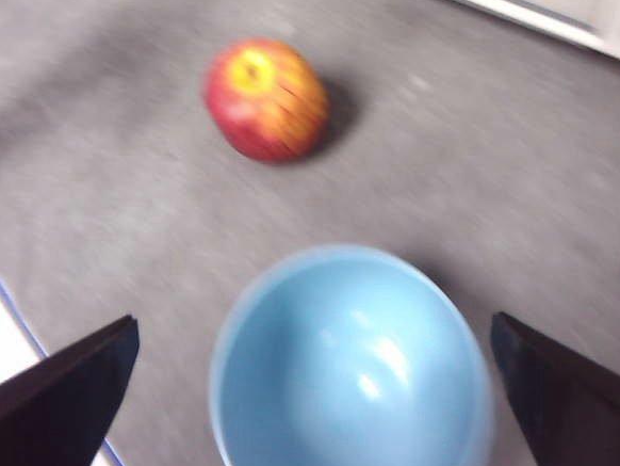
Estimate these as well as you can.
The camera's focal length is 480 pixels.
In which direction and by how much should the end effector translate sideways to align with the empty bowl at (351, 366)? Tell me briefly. Roughly 1.9 cm to the right.
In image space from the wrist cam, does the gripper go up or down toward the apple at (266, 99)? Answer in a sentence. I'd say up.
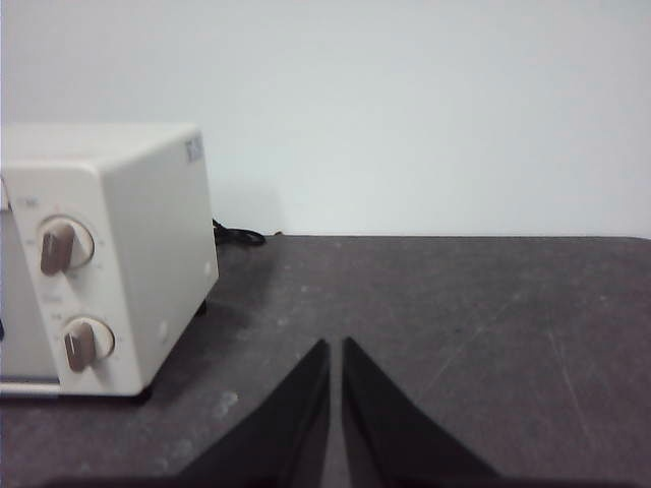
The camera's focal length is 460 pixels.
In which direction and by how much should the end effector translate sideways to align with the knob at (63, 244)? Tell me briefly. Roughly 17.0 cm to the left.
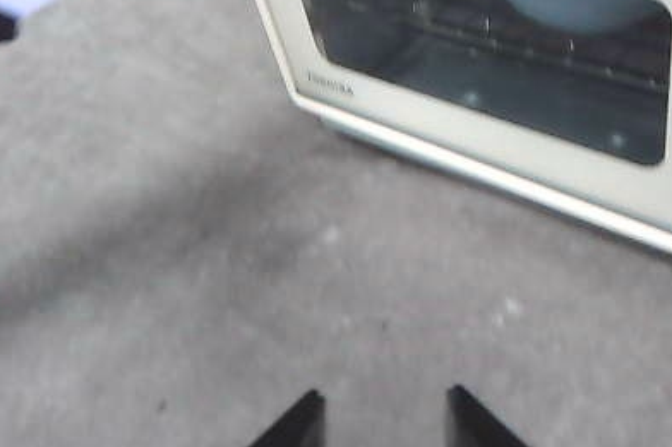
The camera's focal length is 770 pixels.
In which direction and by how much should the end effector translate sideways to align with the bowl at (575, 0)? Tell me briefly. Roughly 8.0 cm to the right.
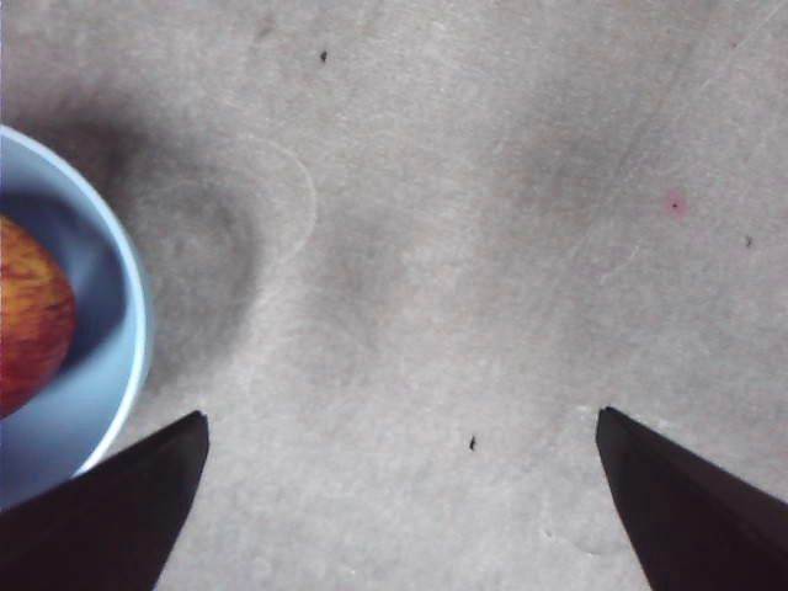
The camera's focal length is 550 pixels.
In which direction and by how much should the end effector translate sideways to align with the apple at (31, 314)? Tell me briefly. Roughly 10.8 cm to the left.
